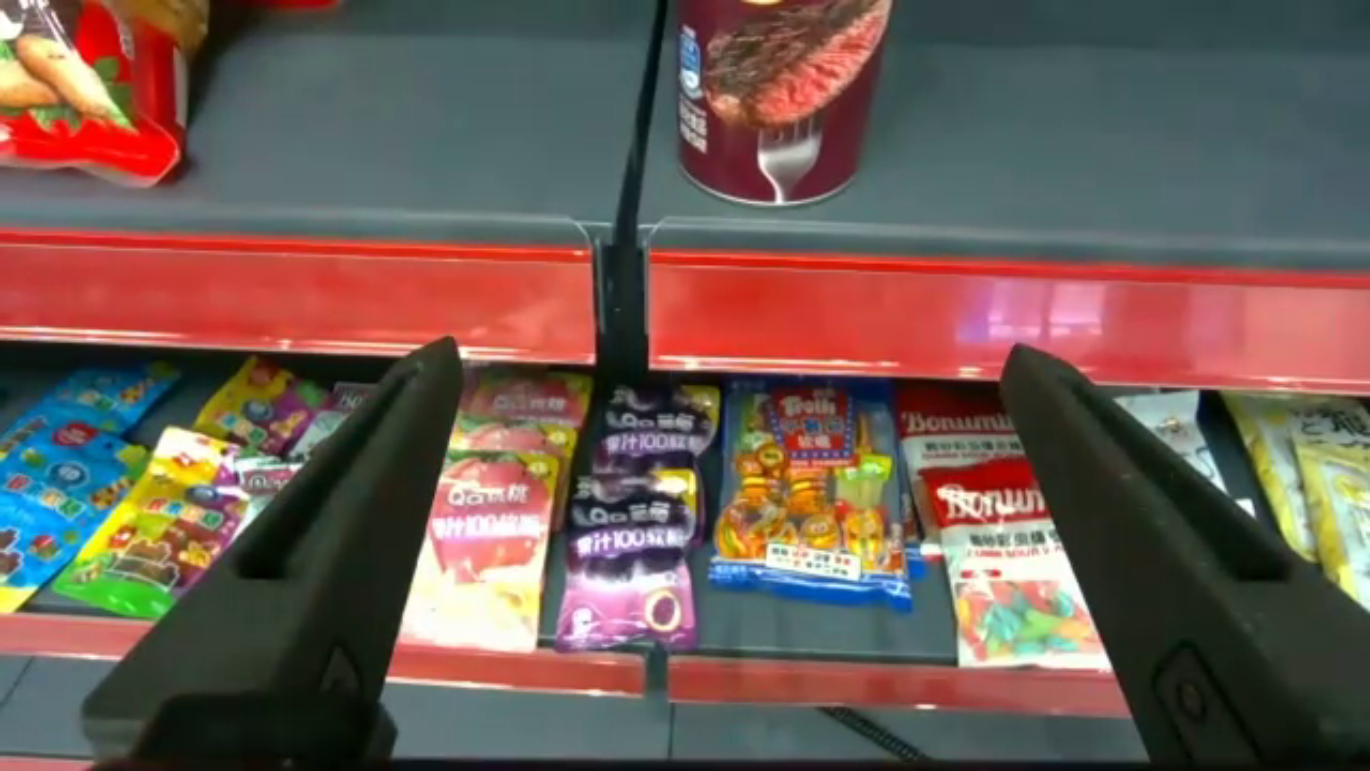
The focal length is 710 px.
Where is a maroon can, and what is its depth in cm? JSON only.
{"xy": [778, 54], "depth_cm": 20.1}
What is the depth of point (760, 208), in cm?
23.8
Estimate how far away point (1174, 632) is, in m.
0.083
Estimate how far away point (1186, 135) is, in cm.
27.1
